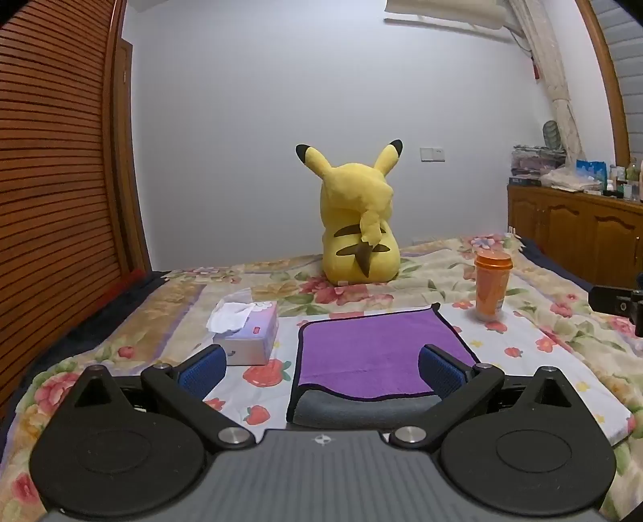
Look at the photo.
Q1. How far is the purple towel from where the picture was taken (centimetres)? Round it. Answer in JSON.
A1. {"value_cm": 51}

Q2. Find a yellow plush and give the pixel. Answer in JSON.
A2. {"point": [360, 225]}

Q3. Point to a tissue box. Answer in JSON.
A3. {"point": [247, 333]}

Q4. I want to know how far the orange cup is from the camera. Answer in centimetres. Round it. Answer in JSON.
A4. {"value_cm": 51}

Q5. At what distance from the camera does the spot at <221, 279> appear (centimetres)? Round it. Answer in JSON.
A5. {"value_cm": 97}

